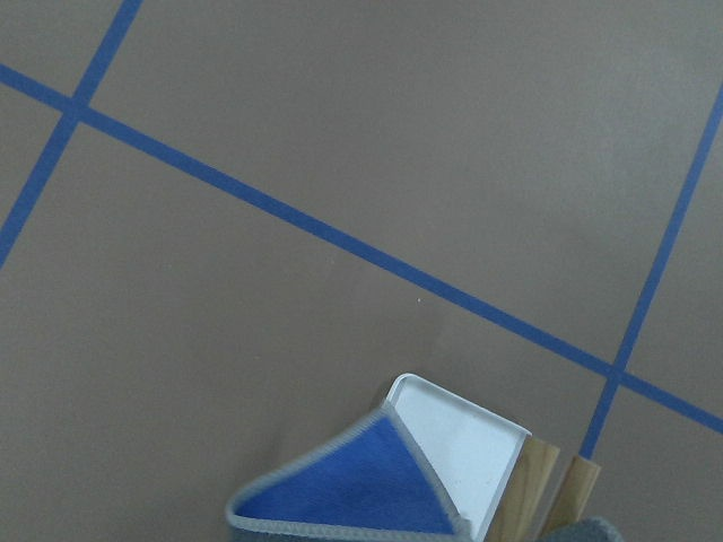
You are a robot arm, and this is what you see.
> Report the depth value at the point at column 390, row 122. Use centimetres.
Approximately 37 cm.
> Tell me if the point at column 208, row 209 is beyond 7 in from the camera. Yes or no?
yes
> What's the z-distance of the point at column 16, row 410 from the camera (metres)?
Roughly 0.31 m from the viewpoint.
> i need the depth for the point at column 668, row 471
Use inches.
It's roughly 16 in from the lens.
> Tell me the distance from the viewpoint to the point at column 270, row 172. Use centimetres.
Somewhere near 35 cm.
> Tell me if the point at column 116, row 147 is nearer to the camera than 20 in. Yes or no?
yes
